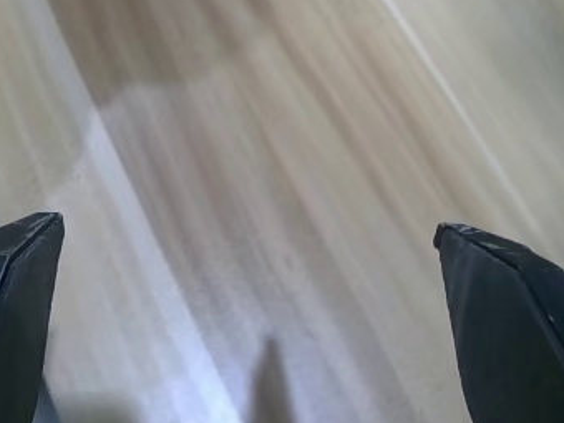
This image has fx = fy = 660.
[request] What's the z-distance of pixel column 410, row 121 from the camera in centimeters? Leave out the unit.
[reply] 27.0
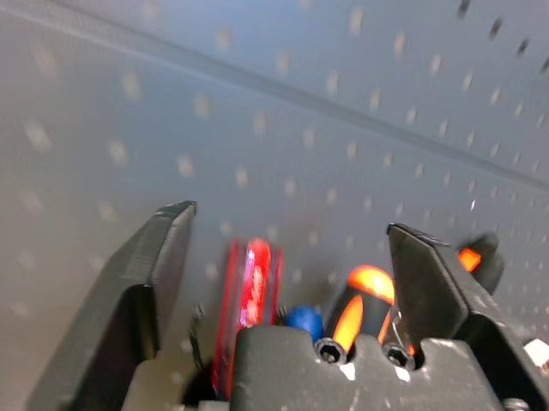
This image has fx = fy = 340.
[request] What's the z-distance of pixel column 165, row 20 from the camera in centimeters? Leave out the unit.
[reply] 11.1
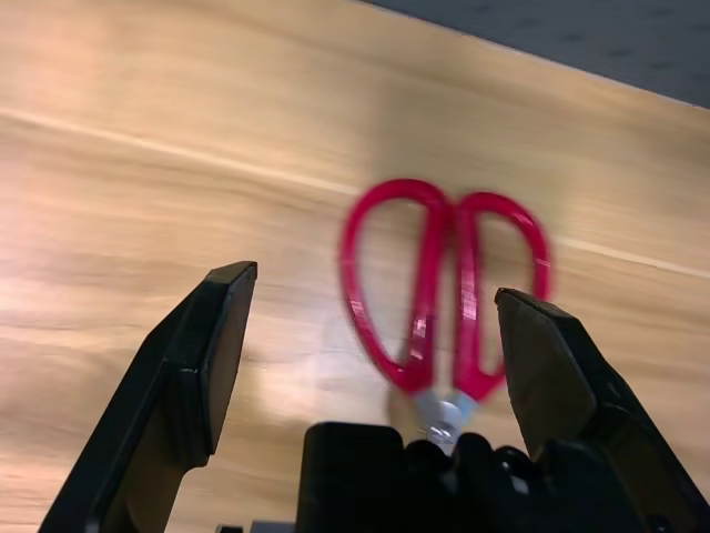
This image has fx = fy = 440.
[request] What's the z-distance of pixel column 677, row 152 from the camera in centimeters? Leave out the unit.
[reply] 19.6
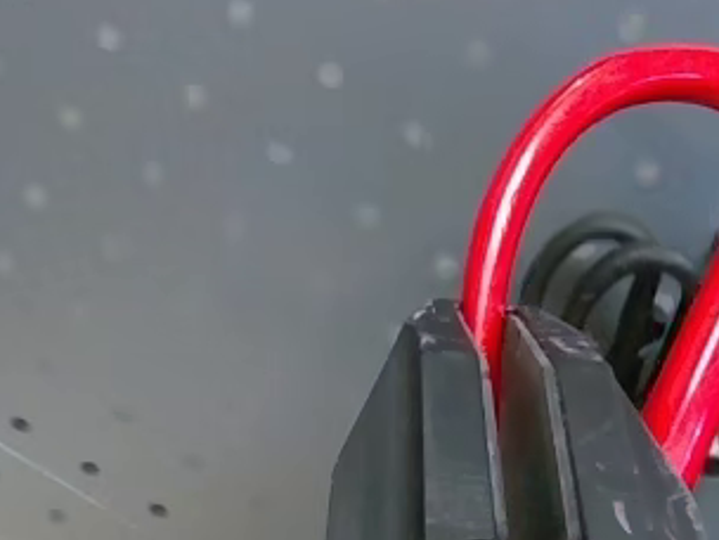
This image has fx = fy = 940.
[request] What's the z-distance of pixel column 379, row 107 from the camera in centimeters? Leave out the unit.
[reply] 20.8
